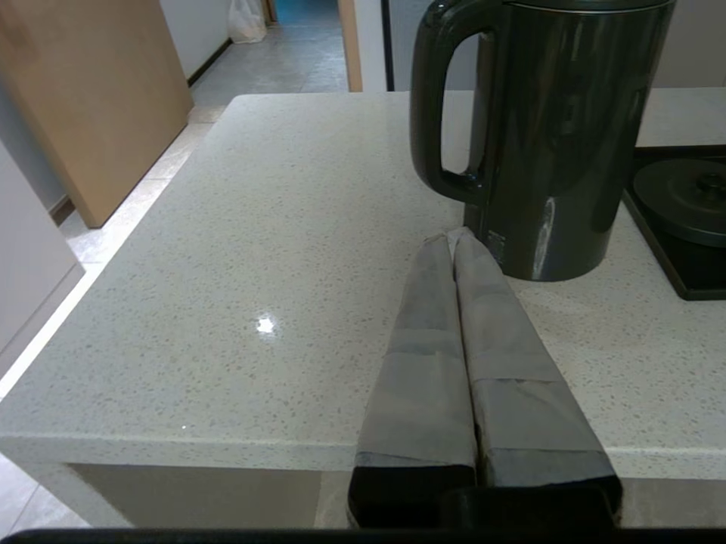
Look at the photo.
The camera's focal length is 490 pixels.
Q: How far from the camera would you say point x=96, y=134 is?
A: Approximately 234.0 cm.
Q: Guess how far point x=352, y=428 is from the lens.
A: Approximately 34.8 cm.
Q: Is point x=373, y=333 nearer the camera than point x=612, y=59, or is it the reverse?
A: Point x=612, y=59.
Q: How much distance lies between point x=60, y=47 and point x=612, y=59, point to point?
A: Approximately 239.7 cm.
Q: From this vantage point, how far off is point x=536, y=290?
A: Approximately 43.5 cm.
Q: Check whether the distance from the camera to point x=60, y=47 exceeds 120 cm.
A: Yes.
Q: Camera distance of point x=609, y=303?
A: Approximately 41.3 cm.
